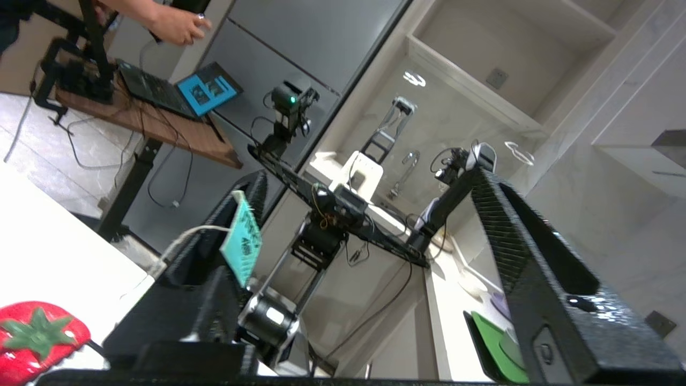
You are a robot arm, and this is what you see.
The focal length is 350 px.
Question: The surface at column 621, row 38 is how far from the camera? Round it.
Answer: 57 inches

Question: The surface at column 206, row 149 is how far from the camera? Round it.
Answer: 44 inches

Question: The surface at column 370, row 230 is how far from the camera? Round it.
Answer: 47 inches

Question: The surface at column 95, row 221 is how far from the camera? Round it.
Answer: 61 inches

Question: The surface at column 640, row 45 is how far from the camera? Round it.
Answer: 52 inches

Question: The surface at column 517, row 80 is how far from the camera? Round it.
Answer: 71 inches

